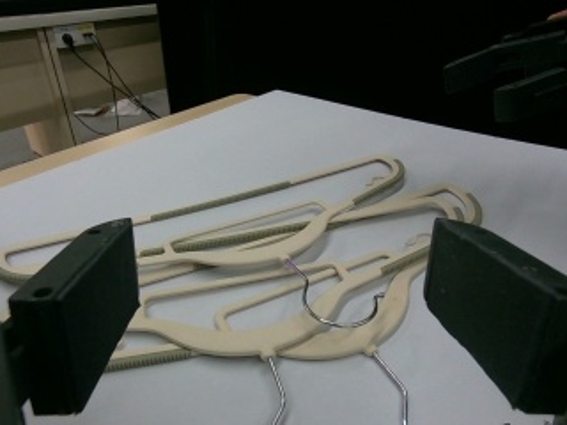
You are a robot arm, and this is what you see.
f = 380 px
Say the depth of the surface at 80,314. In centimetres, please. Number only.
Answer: 6.4
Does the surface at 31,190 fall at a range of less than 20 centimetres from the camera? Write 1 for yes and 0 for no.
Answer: 0
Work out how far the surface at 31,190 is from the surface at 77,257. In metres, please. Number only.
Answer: 0.397
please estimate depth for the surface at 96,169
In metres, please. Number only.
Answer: 0.436
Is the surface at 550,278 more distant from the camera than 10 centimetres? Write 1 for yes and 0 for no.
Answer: 0
